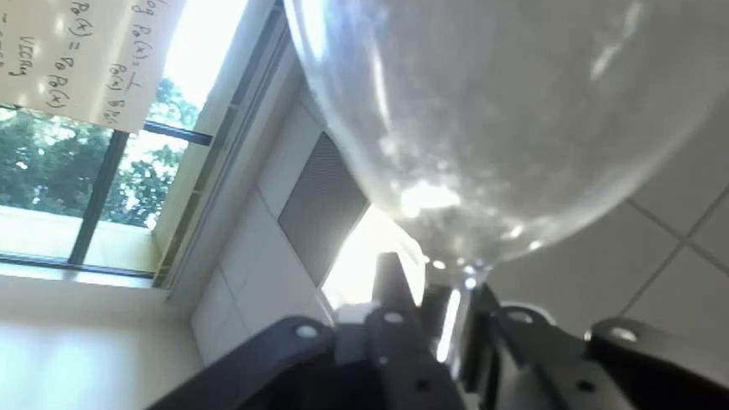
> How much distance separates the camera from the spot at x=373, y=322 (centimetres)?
12.7
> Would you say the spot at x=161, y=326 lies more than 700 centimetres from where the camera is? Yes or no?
no
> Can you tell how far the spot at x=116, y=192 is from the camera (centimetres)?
382.2
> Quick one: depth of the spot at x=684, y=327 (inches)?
57.5
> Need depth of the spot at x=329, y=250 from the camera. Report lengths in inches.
119.5
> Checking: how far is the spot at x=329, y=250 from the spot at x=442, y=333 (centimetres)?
290.0
